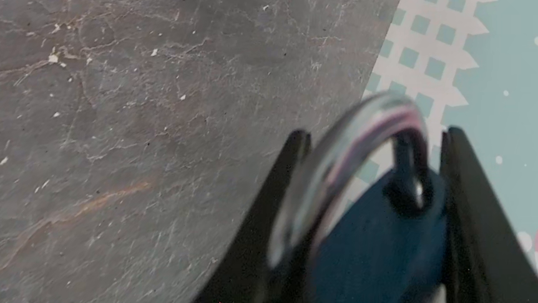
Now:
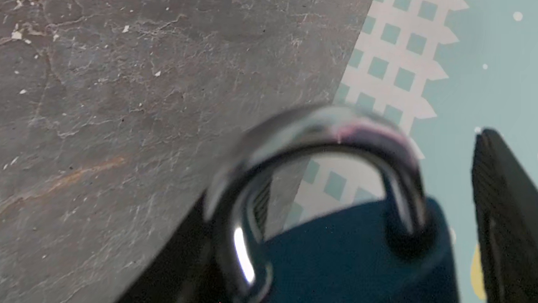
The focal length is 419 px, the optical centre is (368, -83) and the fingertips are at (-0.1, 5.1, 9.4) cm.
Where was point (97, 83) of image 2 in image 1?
[126, 106]
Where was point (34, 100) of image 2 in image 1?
[66, 123]
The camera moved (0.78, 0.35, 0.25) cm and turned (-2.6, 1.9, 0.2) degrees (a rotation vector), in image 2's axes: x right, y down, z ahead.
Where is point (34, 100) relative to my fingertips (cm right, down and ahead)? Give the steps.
Same point in image 1: (66, 123)
Lens distortion: small
With the camera's turn undone = (66, 123) rotated by (2.6, -1.9, -0.2) degrees = (52, 106)
Disparity in x = 52 - 34 = 18 px
Pixels from centre = 52 - 368 = -316 px
Depth = (focal length · move right - pixels from centre · move ahead) / disparity = (419 · 0.78 - (-316) · 0.25) / 18 = (326.82 - (-79)) / 18 = 405.82 / 18 = 22.5 cm
Right of the camera ≈ -18.0 cm
Down from the camera ≈ 9.3 cm
Offset = (right, down, depth) - fingertips = (-18.0, 9.3, 22.5) - (-0.1, 5.1, 9.4) = (-17.9, 4.2, 13.1) cm
If I closed now, would that point be between the fingertips? no
